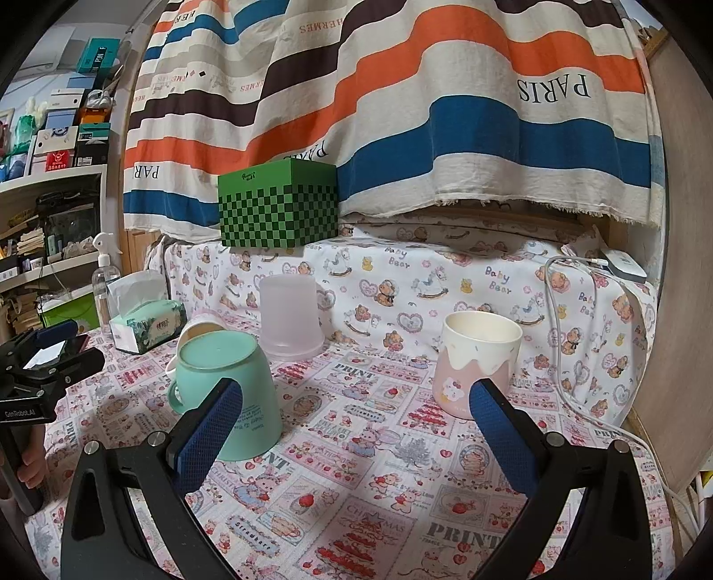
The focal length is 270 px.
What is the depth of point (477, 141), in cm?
21.2
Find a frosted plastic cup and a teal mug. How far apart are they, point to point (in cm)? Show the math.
Frosted plastic cup: pixel (291, 317), depth ~ 36.9 cm
Teal mug: pixel (254, 388), depth ~ 19.1 cm
Offset across the image ~ 4.6 cm
Depth offset = 36.9 - 19.1 = 17.8 cm
Distance = sqrt(offset across the image**2 + depth offset**2) = sqrt(4.6**2 + 17.8**2) = 18.4 cm
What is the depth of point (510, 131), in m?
0.223
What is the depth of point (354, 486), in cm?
17.7
